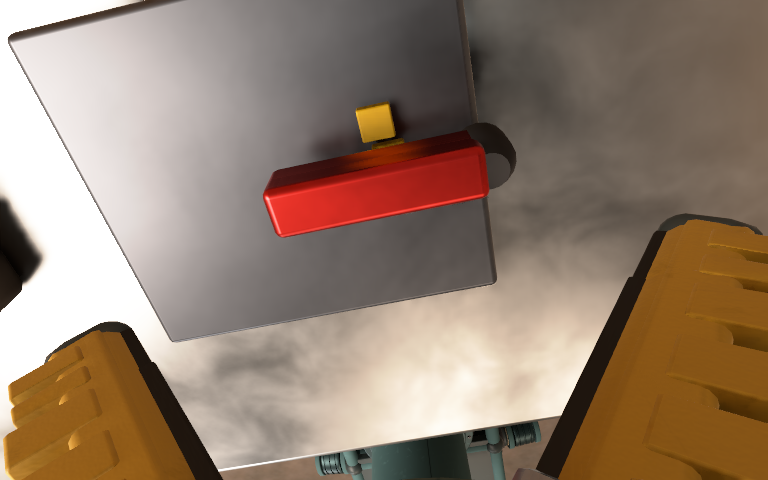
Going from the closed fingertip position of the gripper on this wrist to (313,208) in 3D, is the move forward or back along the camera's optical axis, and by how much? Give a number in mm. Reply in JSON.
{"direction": "forward", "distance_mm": 96}

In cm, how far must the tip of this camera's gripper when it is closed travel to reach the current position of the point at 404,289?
17.3

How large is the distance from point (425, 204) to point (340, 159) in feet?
0.143

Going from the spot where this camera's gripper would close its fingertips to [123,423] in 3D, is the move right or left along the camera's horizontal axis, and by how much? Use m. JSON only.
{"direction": "left", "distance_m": 0.044}

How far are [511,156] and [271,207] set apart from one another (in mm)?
103

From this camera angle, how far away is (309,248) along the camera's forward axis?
27.5 centimetres

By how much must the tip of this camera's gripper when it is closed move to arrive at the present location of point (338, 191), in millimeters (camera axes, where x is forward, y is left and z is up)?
(93, 21, 40)

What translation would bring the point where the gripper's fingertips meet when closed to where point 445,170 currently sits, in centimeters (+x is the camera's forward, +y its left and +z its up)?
(8.9, -2.3, 4.8)

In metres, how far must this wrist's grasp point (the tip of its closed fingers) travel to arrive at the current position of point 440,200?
0.105

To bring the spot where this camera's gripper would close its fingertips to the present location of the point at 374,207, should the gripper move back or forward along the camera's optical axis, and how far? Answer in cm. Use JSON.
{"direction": "forward", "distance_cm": 9.7}

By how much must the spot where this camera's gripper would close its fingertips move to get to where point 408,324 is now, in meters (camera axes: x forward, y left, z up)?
(0.201, -0.013, -0.034)

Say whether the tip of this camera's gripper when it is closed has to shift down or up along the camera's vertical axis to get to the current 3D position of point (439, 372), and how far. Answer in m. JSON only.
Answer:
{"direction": "down", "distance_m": 0.069}

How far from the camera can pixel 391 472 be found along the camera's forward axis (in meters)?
0.757

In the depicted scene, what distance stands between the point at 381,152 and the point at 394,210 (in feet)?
0.089

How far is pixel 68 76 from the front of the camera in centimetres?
22.8

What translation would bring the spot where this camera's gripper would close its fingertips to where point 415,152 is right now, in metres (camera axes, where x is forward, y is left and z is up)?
(0.095, -0.011, 0.056)

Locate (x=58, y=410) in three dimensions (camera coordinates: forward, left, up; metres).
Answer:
(0.087, 0.056, -0.029)

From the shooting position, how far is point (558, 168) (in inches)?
10.57

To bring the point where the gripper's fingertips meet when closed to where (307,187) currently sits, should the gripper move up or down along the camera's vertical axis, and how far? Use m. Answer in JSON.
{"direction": "up", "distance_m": 0.041}

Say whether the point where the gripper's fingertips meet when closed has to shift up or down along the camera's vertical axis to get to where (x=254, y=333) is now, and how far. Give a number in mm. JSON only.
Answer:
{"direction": "down", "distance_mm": 39}
